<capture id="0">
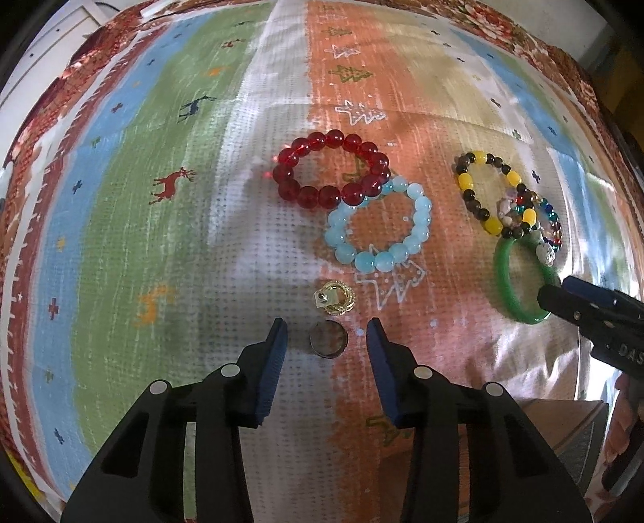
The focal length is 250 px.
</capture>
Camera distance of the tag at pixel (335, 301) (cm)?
13.1 centimeters.
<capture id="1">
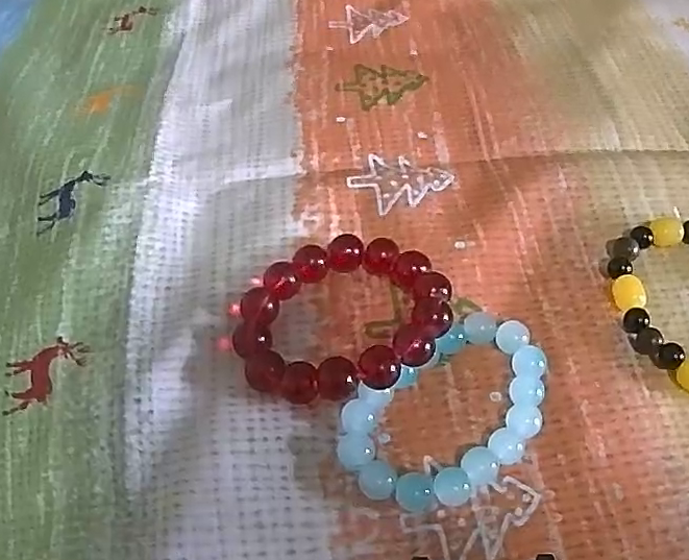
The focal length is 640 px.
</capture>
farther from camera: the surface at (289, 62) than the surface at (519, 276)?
Yes.
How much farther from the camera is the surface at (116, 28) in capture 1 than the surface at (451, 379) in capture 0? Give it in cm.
23.3 centimeters.
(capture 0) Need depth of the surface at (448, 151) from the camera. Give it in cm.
17.2 centimeters.
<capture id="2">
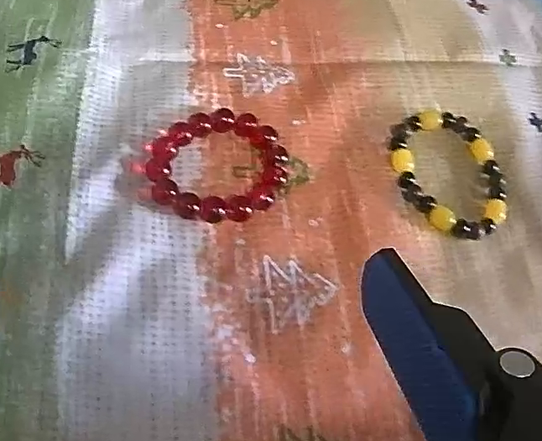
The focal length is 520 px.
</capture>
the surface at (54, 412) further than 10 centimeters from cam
Yes.
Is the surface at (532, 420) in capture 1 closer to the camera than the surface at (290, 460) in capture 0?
No.
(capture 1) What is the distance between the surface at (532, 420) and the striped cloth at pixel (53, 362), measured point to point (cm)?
17.0 centimeters.
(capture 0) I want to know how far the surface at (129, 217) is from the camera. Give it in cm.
13.2 centimeters.
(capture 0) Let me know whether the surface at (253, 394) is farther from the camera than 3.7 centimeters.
Yes.
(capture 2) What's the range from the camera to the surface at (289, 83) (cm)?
30.6 centimeters.
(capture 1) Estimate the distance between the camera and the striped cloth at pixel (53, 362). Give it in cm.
21.7 centimeters.
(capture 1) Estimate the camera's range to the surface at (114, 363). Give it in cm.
21.5 centimeters.
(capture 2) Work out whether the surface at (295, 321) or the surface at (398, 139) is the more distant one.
The surface at (398, 139).
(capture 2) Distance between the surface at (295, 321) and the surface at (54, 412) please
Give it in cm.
11.4 centimeters.
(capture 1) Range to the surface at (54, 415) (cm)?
20.5 centimeters.
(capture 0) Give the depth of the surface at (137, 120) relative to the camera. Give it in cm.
15.8 centimeters.
